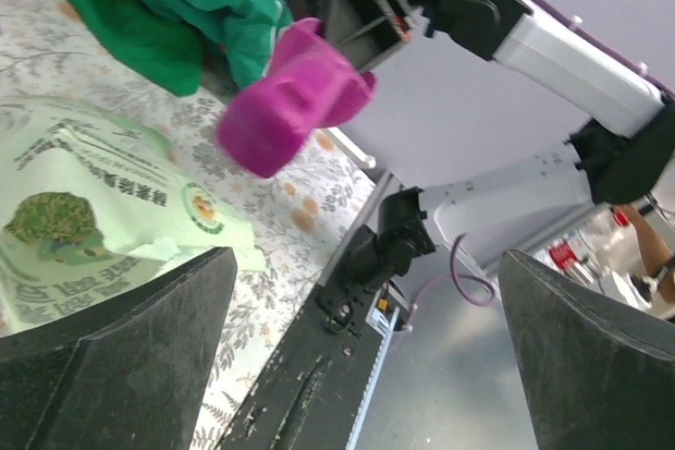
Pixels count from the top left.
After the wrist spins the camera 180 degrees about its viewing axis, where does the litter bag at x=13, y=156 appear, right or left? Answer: right
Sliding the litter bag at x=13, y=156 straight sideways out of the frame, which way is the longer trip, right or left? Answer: right
